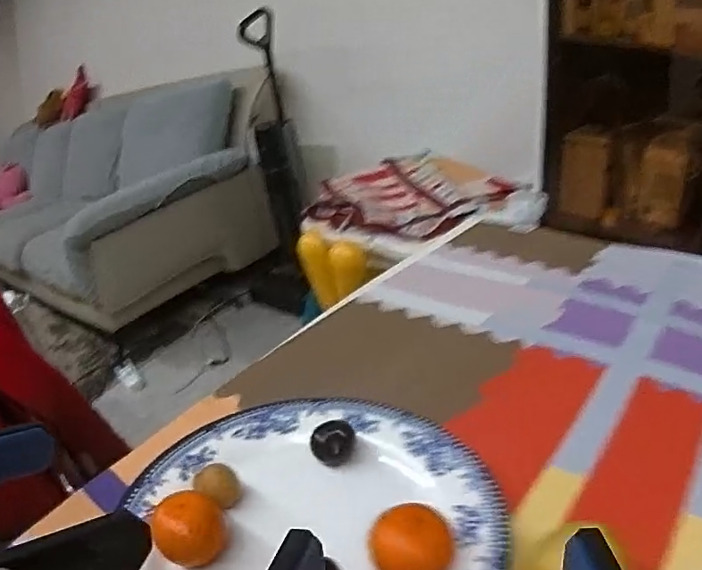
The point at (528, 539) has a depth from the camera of 0.25 m.
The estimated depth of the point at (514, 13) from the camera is 1.41 m.
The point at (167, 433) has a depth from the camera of 0.35 m.
